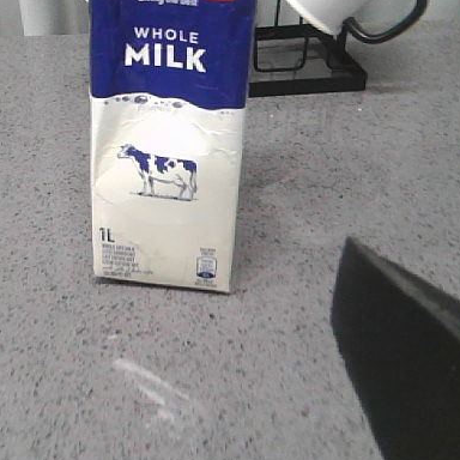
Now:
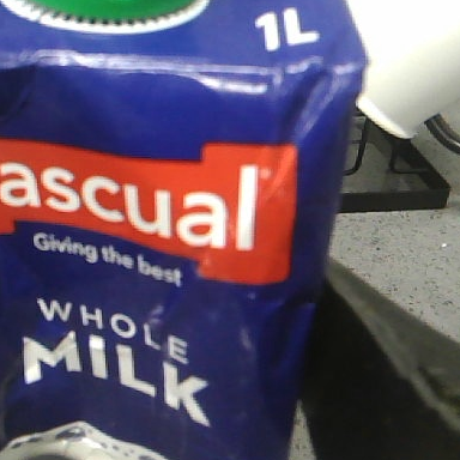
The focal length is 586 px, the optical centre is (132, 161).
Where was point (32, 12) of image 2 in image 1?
out of view
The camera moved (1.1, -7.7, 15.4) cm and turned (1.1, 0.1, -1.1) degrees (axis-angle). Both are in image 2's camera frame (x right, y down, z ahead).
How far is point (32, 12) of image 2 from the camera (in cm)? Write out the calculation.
In image 1: out of view, so can't triangulate
Depth ≈ 7.0 cm
